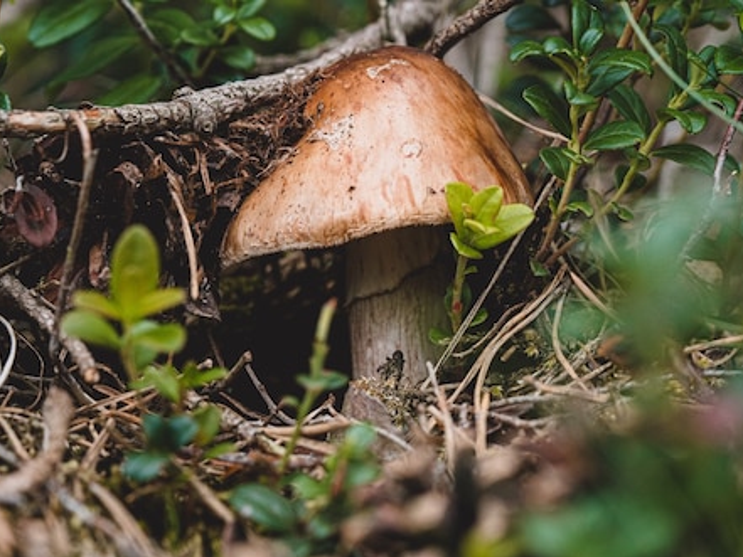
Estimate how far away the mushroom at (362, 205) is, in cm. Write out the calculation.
Edges: (504, 135), (352, 375)
Real size ≈ 7.1 cm
Size in pixels = sqrt((504 - 352)^2 + (375 - 135)^2) = 284 px
Focal length ≈ 2480 px
Depth = focal length * real size / size in pixels = 2480 * 7.1 / 284 = 62.0 cm
